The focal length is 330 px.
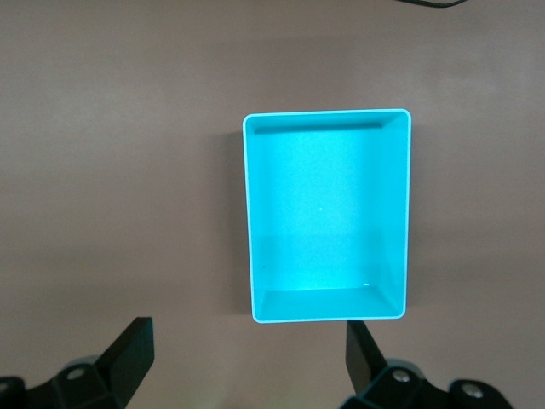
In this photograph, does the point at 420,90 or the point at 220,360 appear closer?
the point at 420,90

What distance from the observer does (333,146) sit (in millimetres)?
564

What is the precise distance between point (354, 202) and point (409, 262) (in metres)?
0.150

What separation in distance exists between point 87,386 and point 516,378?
2.573 feet

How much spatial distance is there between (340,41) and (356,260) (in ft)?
1.228

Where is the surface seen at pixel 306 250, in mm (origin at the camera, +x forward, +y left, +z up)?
(590, -58, -79)

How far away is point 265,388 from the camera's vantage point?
63.1cm

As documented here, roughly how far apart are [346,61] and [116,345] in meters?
0.543

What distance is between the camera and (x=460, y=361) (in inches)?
24.33

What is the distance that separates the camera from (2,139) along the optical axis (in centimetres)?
56.9

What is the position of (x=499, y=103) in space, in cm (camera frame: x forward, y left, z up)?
(55.1, -38.0, 17.3)

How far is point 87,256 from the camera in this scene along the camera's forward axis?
1.962 ft

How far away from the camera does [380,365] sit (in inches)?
4.47

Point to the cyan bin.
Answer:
(252, 221)

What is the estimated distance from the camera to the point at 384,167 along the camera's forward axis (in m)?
0.549

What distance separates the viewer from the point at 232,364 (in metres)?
0.625

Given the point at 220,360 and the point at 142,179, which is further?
the point at 220,360
